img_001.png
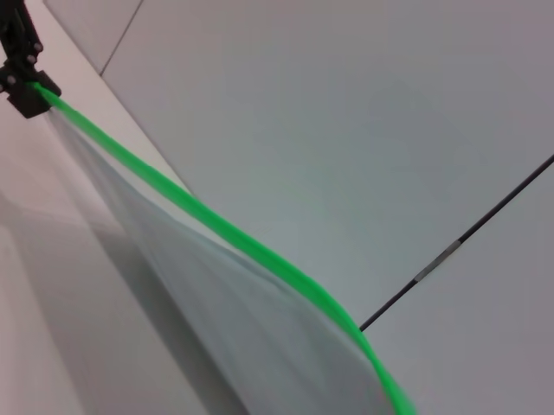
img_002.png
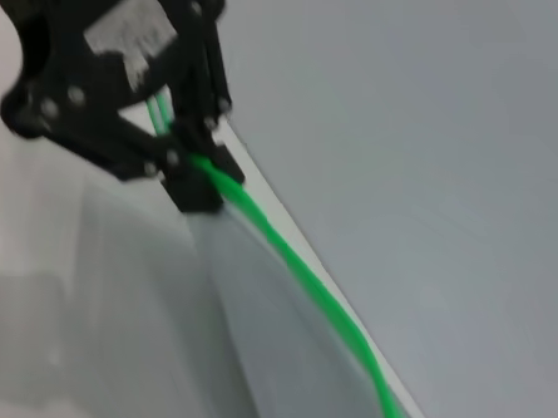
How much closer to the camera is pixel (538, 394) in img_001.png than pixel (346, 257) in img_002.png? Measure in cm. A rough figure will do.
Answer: 15
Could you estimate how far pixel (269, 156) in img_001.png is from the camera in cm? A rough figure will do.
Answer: 50
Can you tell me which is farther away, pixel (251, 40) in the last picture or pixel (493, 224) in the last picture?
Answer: pixel (251, 40) in the last picture
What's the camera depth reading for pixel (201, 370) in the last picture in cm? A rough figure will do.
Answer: 38
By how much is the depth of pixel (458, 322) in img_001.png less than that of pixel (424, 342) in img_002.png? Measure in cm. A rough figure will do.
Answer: 8
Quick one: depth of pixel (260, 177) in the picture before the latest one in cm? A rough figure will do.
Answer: 50
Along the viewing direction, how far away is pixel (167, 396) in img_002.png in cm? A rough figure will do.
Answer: 36
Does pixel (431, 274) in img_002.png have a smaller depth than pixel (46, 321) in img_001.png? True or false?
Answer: false
